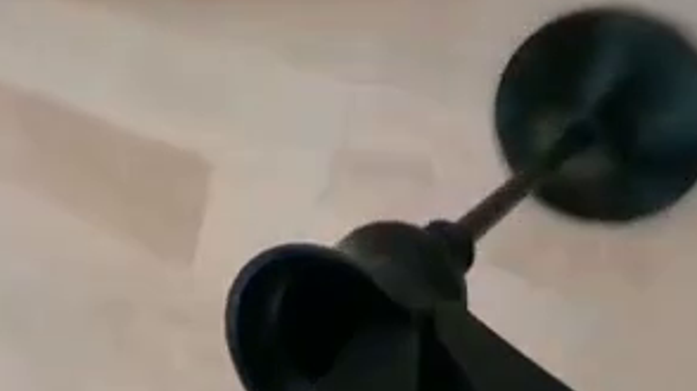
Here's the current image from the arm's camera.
farther-by the point at (107, 136) vs the point at (574, 22) (millimetres):
92
the point at (368, 332) depth value (millimetres):
93
viewer distance to the point at (439, 13) (millimetres):
271
lens-to-point at (228, 375) distance (millimetres):
318
Euclidean the point at (368, 332)–the point at (612, 276) (millimetres):
178
the point at (183, 124) distance from lens (millimetres):
321
the point at (612, 276) z distance from camera (millimetres):
250
